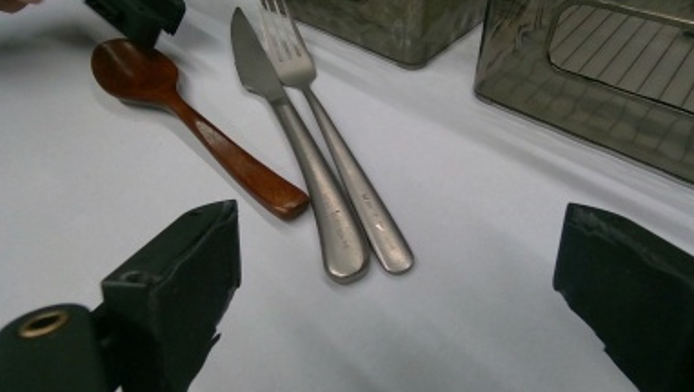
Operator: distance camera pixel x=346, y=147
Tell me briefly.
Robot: 18.6 cm.
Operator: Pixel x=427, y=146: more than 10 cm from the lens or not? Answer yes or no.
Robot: yes
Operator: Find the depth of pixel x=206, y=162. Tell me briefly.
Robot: Maybe 19.2 cm.
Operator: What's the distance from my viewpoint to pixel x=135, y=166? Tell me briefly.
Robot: Roughly 19.6 cm.
